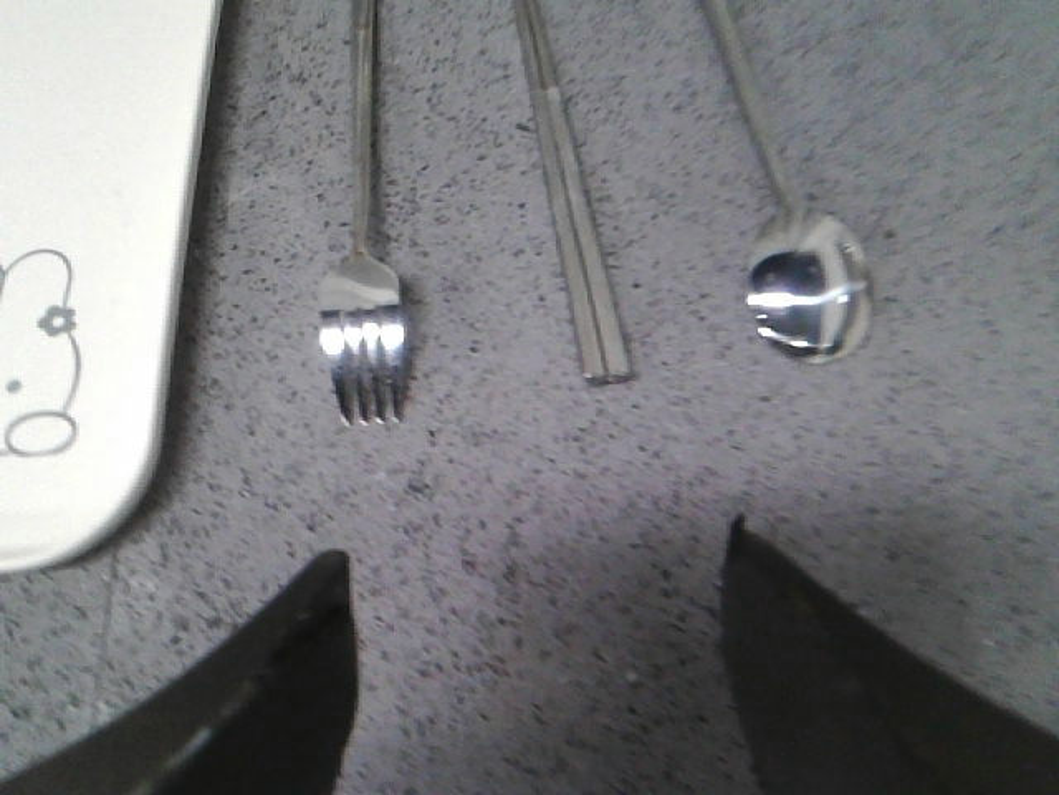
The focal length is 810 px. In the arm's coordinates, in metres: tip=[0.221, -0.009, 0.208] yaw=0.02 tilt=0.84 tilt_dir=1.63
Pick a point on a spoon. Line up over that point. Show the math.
Spoon: pixel (811, 282)
Where the gripper would land: (565, 691)
Gap right in the image ≈ 0.081 m
Gap up in the image ≈ 0.117 m
Image right, in the arm's axes = (cos(yaw), sin(yaw)) = (cos(0.02), sin(0.02)) = (1.000, 0.020)
Image up, in the arm's axes = (-sin(yaw), cos(yaw)) = (-0.020, 1.000)
Move = gap right × image right + gap up × image up = 0.081 × (1.000, 0.020) + 0.117 × (-0.020, 1.000) = (0.079, 0.119) m
Target = tip + move = (0.221, -0.009) + (0.079, 0.119) = (0.300, 0.110) m
Length of the move = √(0.079² + 0.119²) = 0.143 m
Lined up already (within 0.02 m)? 0.143 ≥ 0.02, so no
